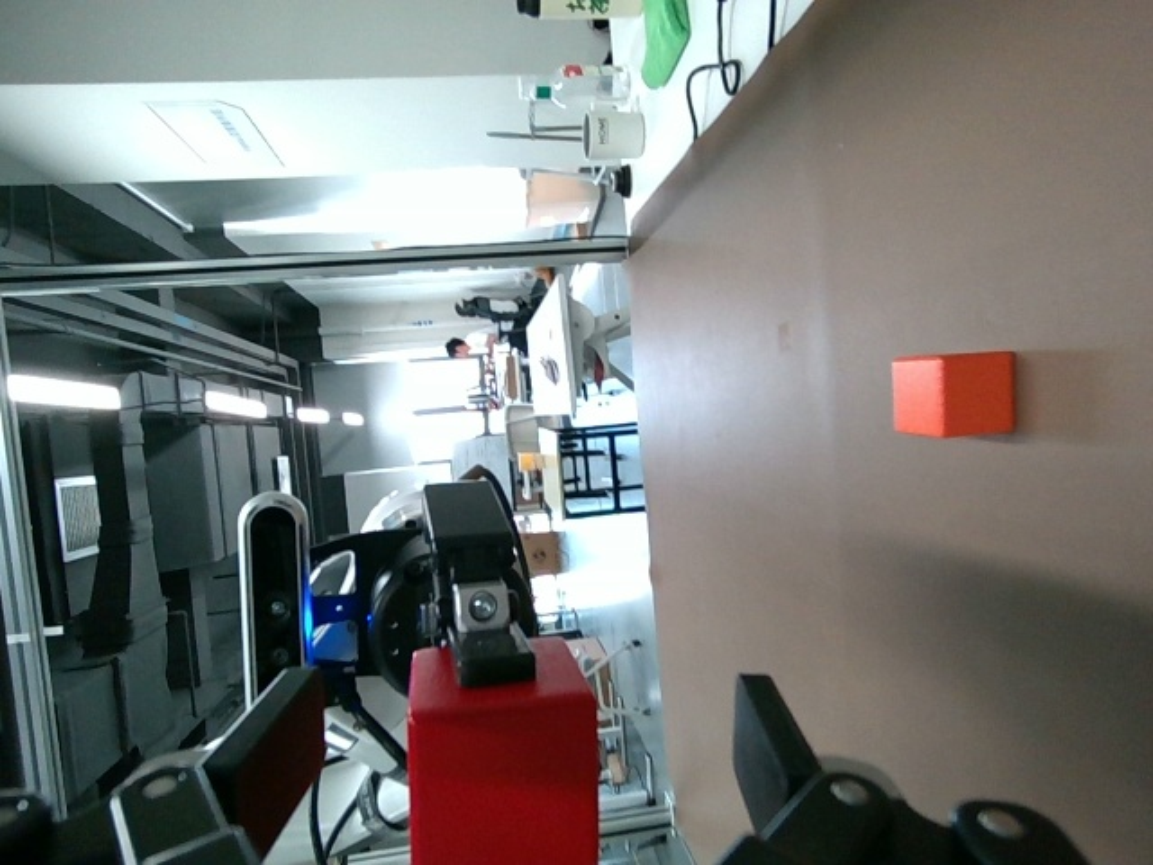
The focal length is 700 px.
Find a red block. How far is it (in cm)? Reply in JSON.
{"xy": [501, 757], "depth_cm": 18.0}
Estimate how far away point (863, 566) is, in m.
0.61
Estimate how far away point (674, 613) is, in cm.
129.0
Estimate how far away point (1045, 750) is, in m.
0.42
